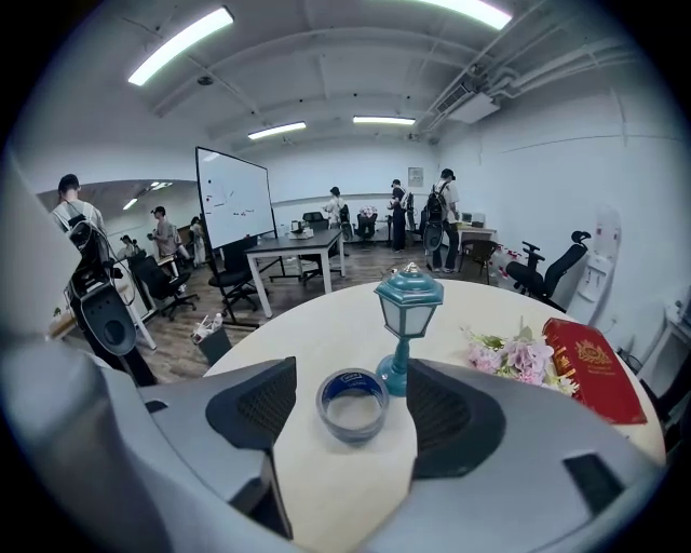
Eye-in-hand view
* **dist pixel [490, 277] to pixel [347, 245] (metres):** 3.49
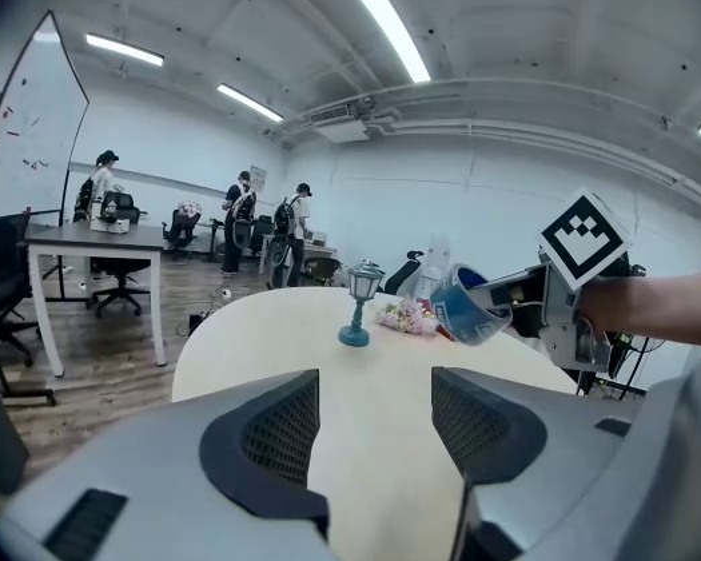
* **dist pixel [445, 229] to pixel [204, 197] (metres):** 4.66
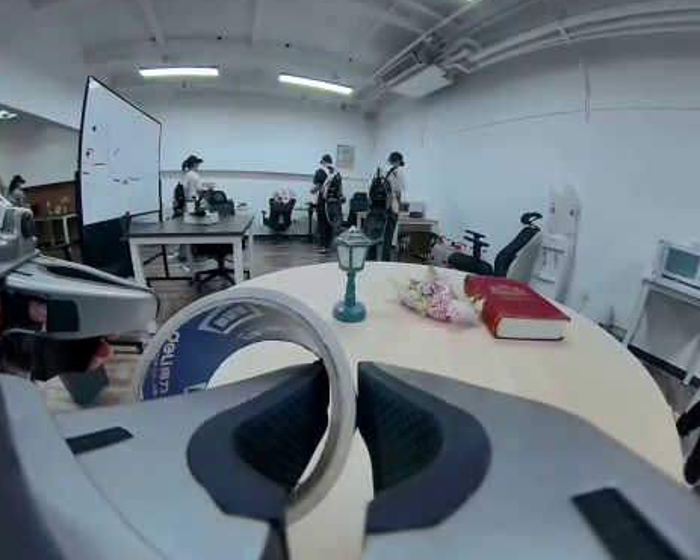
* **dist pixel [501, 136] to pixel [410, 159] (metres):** 1.94
